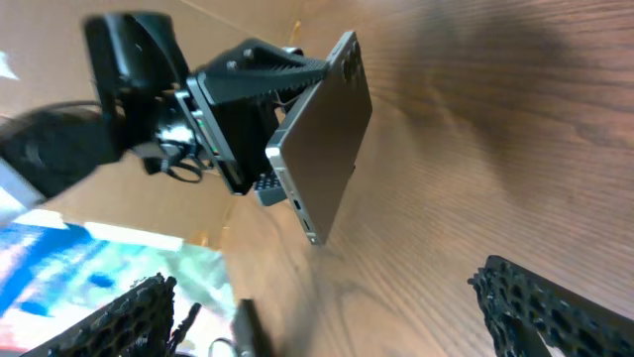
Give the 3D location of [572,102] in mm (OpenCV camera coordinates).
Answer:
(171, -49, 210)

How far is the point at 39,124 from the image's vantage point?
0.763 feet

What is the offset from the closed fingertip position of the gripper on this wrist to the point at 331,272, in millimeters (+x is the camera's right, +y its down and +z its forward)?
(22, 83, 304)

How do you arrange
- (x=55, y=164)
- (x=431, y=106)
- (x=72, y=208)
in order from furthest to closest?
1. (x=72, y=208)
2. (x=431, y=106)
3. (x=55, y=164)

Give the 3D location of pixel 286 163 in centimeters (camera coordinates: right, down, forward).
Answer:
(-1.3, -0.7, 15.8)

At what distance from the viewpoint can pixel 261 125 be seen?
0.867 ft

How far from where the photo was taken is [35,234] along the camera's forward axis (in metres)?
0.78

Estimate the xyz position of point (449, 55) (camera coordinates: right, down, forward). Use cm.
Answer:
(13.6, -12.3, 32.2)

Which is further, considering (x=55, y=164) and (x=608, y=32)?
(x=55, y=164)

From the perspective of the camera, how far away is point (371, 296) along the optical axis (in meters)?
0.33

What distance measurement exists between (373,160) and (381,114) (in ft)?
0.20

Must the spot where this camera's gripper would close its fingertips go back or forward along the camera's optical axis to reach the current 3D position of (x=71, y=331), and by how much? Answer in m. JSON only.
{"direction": "back", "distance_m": 0.029}

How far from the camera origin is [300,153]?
0.560 feet

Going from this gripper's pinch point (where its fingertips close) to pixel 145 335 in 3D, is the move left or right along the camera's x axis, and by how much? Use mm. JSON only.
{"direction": "left", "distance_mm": 45}

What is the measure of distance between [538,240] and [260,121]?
21.5 centimetres

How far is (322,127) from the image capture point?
19.6cm

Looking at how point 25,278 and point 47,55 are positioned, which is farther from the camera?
point 25,278

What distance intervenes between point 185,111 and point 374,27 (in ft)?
1.18

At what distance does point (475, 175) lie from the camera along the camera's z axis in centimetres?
25.9

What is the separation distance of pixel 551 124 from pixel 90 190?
35.82 inches

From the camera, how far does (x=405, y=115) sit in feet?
1.17

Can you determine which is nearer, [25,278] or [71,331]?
[71,331]

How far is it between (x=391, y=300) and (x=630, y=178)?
19.8cm

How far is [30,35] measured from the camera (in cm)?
66.2

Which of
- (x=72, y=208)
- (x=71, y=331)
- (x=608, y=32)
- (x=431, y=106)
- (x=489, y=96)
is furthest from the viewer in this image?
(x=72, y=208)

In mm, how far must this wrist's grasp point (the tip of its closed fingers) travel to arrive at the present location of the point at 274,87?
139

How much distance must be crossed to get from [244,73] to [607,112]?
221 mm
